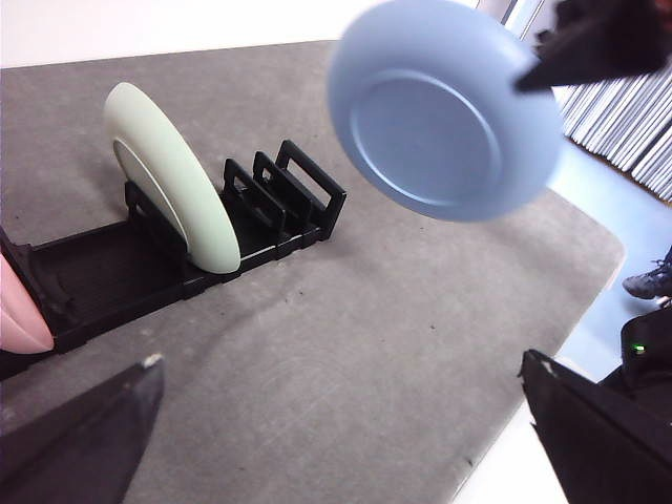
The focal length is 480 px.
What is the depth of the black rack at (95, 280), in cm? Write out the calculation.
Actual size ≈ 13.0 cm
Opposite edges: (127, 182), (178, 299)
Size in pixels = √((178 − 127)² + (299 − 182)²) = 128 px
Distance = focal length × actual size / size in pixels = 480 × 13.0 / 128 = 48.8 cm
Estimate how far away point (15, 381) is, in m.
0.39
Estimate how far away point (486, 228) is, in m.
0.78
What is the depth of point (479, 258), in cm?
71.8
